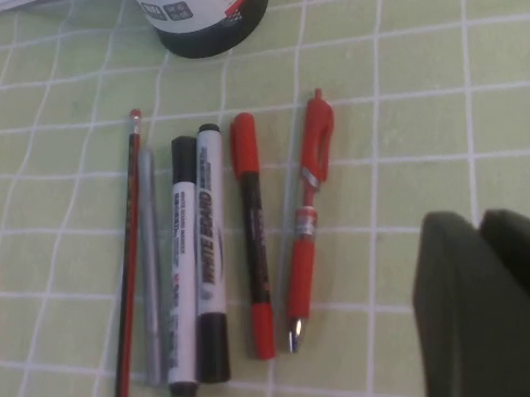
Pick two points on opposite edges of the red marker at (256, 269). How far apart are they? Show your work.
Physical span: about 13.9 cm
Endpoints: (241, 115), (266, 359)
Span in pixels = sqrt((266 - 241)^2 + (359 - 115)^2) = 245 px
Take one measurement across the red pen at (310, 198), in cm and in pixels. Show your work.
Physical span: about 13.9 cm
Endpoints: (294, 352), (321, 99)
Span in pixels = sqrt((321 - 294)^2 + (352 - 99)^2) = 254 px
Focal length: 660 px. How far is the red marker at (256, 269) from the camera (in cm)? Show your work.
Distance from the camera = focal length * physical span / span in pixels = 660 * 13.9 / 245 = 37.4 cm
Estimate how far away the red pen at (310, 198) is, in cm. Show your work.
Distance from the camera = focal length * physical span / span in pixels = 660 * 13.9 / 254 = 36.1 cm
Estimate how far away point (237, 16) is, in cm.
42.0
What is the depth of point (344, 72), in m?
0.39
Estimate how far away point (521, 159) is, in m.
0.32
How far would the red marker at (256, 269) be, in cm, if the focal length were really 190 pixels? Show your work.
Distance from the camera = focal length * physical span / span in pixels = 190 * 13.9 / 245 = 10.8 cm
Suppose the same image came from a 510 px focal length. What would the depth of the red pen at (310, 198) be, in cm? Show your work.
Distance from the camera = focal length * physical span / span in pixels = 510 * 13.9 / 254 = 27.9 cm
